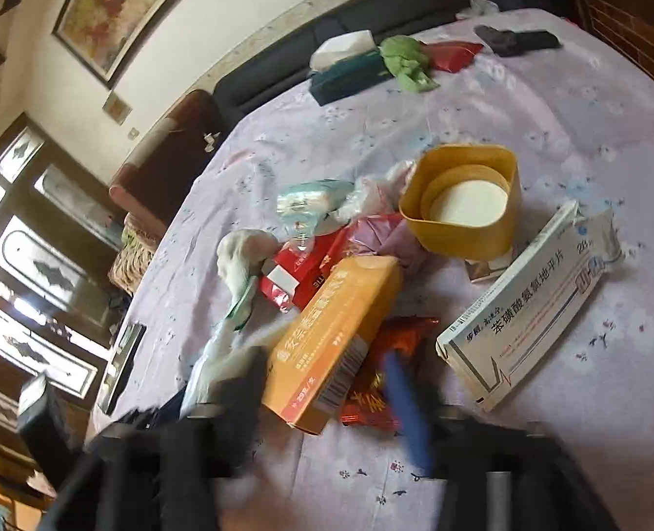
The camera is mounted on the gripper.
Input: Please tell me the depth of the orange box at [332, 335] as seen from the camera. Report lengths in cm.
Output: 14.7
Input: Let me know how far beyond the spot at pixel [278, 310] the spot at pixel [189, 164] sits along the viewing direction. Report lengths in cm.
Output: 137.4
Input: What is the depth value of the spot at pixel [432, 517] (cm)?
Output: 11.1
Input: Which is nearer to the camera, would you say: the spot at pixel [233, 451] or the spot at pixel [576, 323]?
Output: spot at pixel [233, 451]
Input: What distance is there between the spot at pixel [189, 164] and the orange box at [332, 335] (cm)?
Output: 183.9
